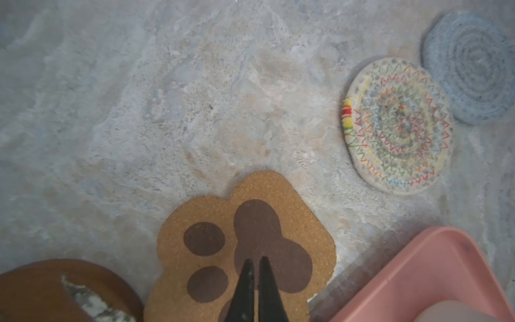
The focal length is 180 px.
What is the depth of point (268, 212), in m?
0.119
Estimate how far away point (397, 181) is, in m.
0.138
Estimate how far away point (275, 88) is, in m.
0.133
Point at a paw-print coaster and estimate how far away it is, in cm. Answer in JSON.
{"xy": [301, 223], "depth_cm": 12.1}
